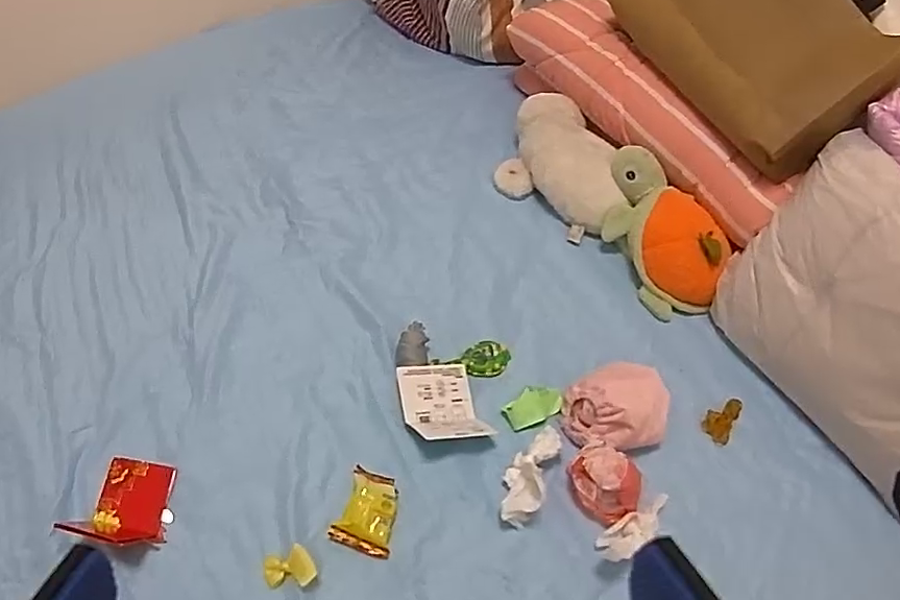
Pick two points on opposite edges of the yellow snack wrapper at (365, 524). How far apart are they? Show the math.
True size ≈ 8.5 cm
Edge pixels: (355, 550), (386, 476)
Size in pixels = √((386 − 355)² + (550 − 476)²) = 80 px
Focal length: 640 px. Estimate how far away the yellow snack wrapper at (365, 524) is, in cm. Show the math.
Distance = focal length × true size ÷ size in pixels = 640 × 8.5 ÷ 80 = 68.0 cm
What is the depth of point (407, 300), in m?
0.83
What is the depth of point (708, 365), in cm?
76.0
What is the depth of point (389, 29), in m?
1.30
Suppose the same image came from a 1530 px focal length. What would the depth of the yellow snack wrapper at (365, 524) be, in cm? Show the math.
Distance = focal length × true size ÷ size in pixels = 1530 × 8.5 ÷ 80 = 162.6 cm
